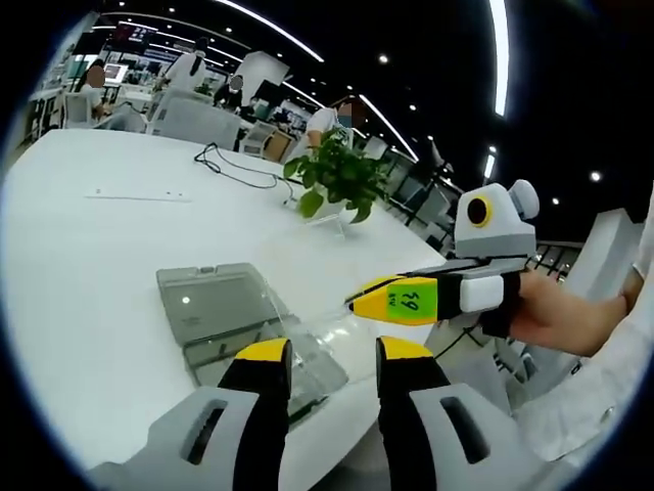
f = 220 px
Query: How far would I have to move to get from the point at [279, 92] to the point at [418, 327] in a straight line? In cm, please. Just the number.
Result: 410.6
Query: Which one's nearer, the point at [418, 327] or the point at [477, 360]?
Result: point at [477, 360]
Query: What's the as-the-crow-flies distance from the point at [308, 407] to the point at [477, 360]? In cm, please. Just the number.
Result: 27.4
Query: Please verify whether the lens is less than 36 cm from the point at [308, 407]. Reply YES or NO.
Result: YES
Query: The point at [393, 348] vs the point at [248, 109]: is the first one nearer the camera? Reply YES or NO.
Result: YES
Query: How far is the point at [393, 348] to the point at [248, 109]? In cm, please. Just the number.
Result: 432.6
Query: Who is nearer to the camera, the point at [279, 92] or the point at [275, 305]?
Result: point at [275, 305]
